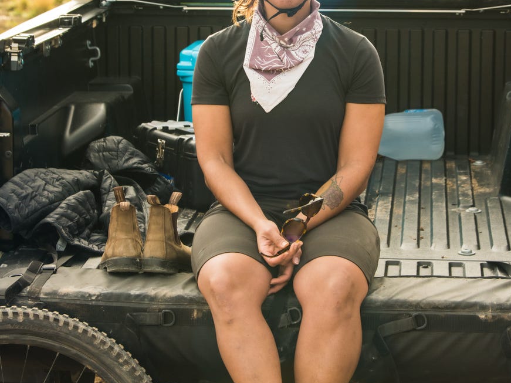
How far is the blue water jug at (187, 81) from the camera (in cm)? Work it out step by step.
Endpoints: (197, 40), (185, 121)
Physical size ≈ 39.4 cm
Apparent size = √((197 - 185)² + (121 - 40)²) = 82 px
Focal length ≈ 950 px
Distance = focal length · physical size / apparent size = 950 · 39.4 / 82 = 456.5 cm
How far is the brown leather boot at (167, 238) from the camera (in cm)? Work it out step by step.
Endpoints: (174, 191), (174, 273)
Physical size ≈ 26.1 cm
Apparent size = 273 - 191 = 82 px
Distance = focal length · physical size / apparent size = 950 · 26.1 / 82 = 302.4 cm
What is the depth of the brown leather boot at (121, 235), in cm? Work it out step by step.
Endpoints: (121, 186), (117, 273)
Physical size ≈ 27.2 cm
Apparent size = √((121 - 117)² + (273 - 186)²) = 87 px
Distance = focal length · physical size / apparent size = 950 · 27.2 / 87 = 297.0 cm
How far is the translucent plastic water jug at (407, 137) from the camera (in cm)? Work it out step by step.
Endpoints: (381, 134), (445, 134)
Physical size ≈ 30.4 cm
Apparent size = 445 - 381 = 64 px
Distance = focal length · physical size / apparent size = 950 · 30.4 / 64 = 451.2 cm
